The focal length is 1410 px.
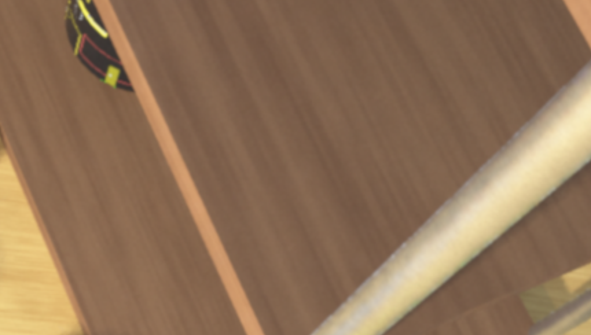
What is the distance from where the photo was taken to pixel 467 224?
0.319 m

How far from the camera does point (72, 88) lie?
796 millimetres

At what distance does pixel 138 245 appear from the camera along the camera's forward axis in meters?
0.771

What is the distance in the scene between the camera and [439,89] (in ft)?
1.791

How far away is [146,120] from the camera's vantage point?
0.800 m

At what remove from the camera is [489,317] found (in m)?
0.809
